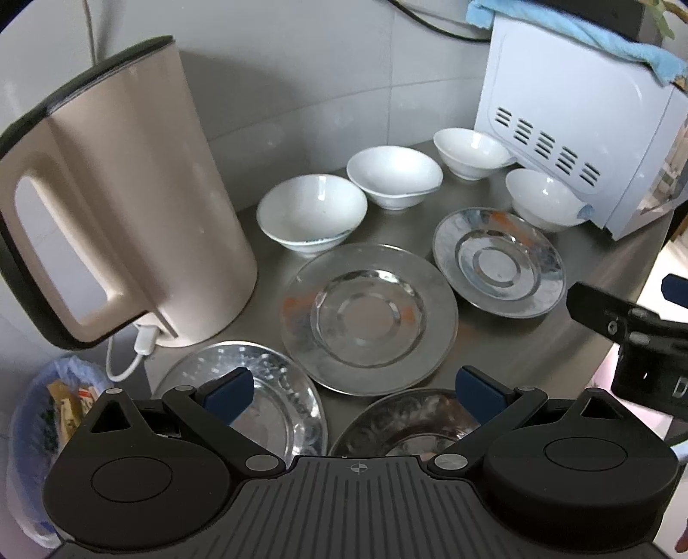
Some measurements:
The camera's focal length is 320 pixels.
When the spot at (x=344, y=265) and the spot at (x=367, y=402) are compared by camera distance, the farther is the spot at (x=344, y=265).
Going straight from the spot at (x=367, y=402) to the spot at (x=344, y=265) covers 12 cm.
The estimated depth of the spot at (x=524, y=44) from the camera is 28 cm.
